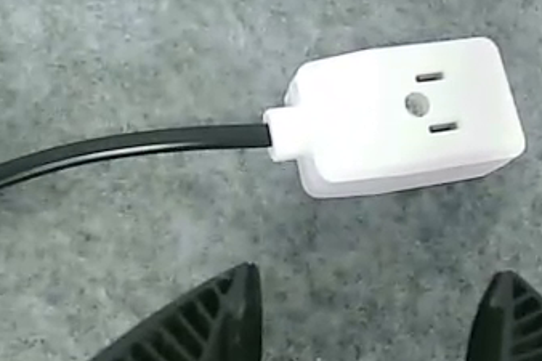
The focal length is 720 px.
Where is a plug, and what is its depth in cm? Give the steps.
Location: (371, 122)
Endpoints: (271, 139), (513, 98)
Apparent size = sqrt((513 - 271)**2 + (139 - 98)**2) = 245 px
True size ~ 5.6 cm
Distance from the camera = focal length * true size / apparent size = 720 * 5.6 / 245 = 16.5 cm
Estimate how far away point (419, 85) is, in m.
0.16
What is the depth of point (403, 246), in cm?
17.2
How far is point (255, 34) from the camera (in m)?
0.18
